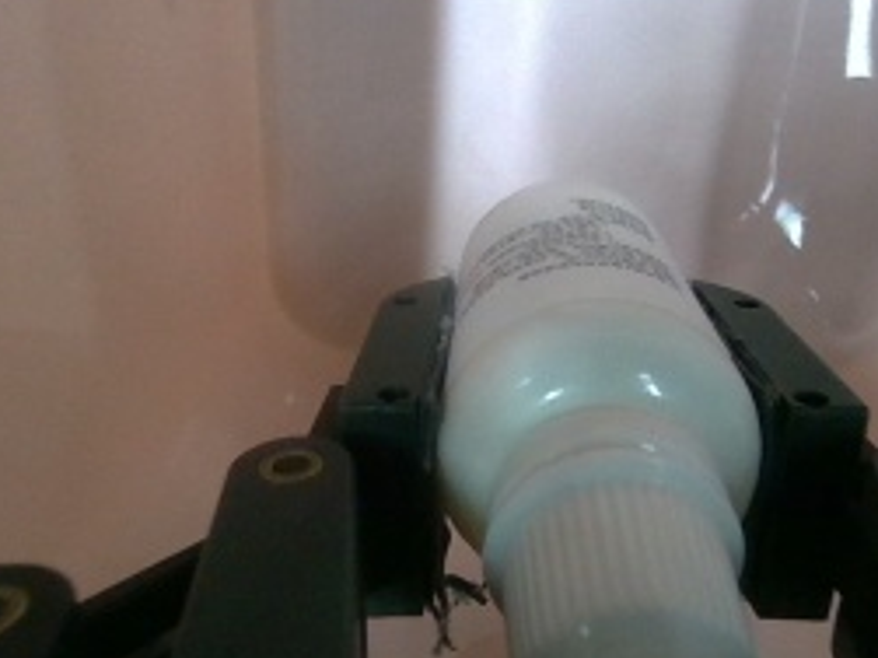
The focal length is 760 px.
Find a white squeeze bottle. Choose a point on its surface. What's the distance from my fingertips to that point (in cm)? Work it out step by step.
Where the fingertips would meet: at (552, 355), depth: about 11.2 cm
White squeeze bottle: at (599, 425), depth: about 6.9 cm
Forward = object depth - fingertip depth = 6.9 - 11.2 = -4.3 cm
Right of the fingertips: about 0.1 cm
Down from the fingertips: about 0.4 cm
Total distance = sqrt(forward^2 + right^2 + down^2) = sqrt((-4.3)^2 + 0.1^2 + 0.4^2) = 4.3 cm
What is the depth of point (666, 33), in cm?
14.7
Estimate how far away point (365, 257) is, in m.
0.17
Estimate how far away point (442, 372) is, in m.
0.09
